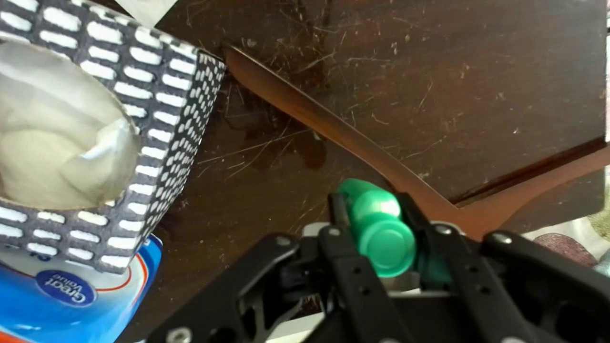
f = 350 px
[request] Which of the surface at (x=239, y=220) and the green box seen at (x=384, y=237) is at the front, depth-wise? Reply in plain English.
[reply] In the depth comparison of the surface at (x=239, y=220) and the green box seen at (x=384, y=237), the closer one is the green box seen at (x=384, y=237).
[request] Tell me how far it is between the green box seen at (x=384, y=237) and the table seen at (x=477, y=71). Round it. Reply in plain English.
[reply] The distance from the green box seen at (x=384, y=237) to the table seen at (x=477, y=71) is 23cm.
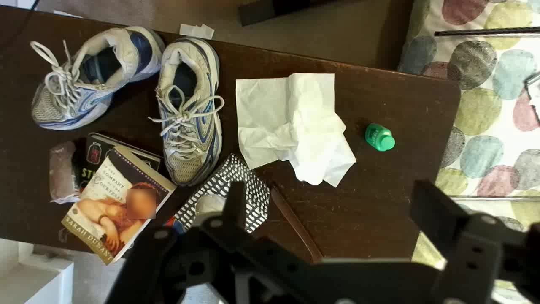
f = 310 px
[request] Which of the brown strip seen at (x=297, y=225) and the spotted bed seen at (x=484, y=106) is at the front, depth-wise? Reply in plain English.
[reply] In the depth comparison of the brown strip seen at (x=297, y=225) and the spotted bed seen at (x=484, y=106), the closer one is the brown strip.
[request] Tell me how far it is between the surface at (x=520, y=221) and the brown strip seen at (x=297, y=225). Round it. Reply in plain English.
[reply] The distance from the surface at (x=520, y=221) to the brown strip seen at (x=297, y=225) is 83cm.
